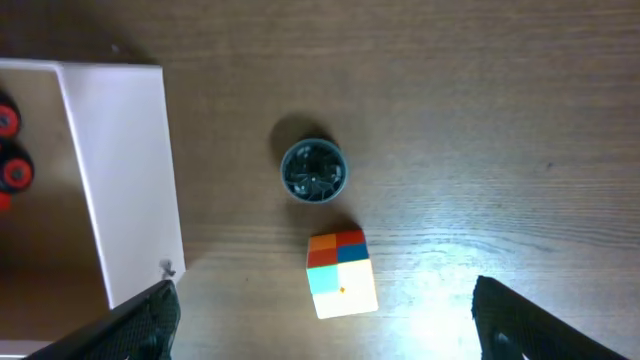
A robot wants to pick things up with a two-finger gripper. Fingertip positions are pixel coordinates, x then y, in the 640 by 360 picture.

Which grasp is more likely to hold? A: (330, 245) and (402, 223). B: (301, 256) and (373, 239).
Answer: B

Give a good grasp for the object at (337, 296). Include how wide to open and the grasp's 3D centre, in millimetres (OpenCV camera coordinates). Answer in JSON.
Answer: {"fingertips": [[300, 273], [381, 262]], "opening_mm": 72, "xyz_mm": [21, 78, 285]}

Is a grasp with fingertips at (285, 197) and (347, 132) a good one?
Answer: Yes

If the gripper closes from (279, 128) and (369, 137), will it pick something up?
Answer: No

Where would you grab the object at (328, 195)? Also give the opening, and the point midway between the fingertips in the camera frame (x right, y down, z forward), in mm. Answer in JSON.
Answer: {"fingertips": [[270, 162], [358, 169]], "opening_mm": 73, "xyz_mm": [-2, -10, 270]}

